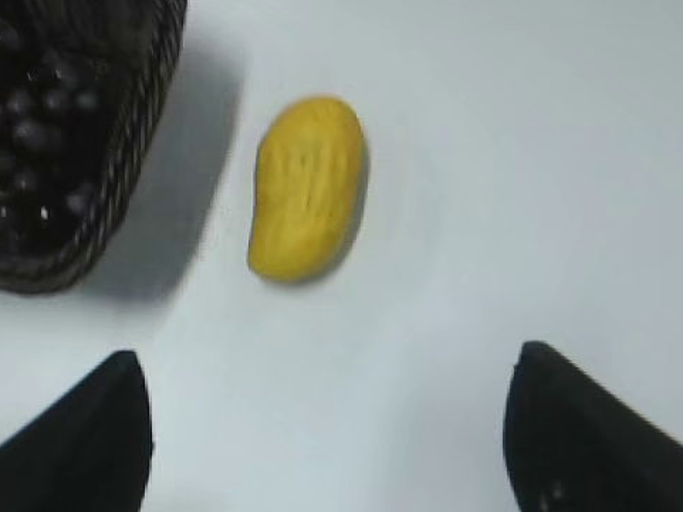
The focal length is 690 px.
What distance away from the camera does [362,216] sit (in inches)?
17.03

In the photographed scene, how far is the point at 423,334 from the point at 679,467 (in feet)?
1.130

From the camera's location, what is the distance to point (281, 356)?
16.67 inches

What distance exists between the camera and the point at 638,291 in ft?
1.412

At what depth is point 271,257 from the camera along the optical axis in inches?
15.20

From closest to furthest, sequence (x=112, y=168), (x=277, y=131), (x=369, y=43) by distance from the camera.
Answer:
(x=112, y=168)
(x=277, y=131)
(x=369, y=43)

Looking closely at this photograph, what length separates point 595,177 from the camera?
43.7cm

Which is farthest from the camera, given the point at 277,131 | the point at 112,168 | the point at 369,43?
the point at 369,43

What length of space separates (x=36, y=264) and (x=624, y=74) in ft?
1.183

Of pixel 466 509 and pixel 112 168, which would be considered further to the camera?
pixel 466 509

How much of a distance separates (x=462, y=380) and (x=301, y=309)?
10.7cm

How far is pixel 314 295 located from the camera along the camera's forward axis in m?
0.427

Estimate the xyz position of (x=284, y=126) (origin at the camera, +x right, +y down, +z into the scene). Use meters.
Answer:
(-0.032, -0.072, 0.387)

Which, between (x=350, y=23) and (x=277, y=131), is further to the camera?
(x=350, y=23)

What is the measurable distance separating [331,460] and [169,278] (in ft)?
0.484

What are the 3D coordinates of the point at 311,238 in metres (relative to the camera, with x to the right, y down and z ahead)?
(-0.016, -0.009, 0.383)

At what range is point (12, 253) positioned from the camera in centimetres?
32.5

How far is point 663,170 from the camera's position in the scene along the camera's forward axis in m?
0.438

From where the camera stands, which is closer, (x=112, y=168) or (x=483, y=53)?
(x=112, y=168)

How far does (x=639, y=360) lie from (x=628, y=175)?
11.5cm

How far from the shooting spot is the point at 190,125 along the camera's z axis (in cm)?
43.6

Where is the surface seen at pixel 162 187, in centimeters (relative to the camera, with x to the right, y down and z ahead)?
(-11.1, -4.2, 43.2)

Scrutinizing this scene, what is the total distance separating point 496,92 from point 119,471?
38.6 cm
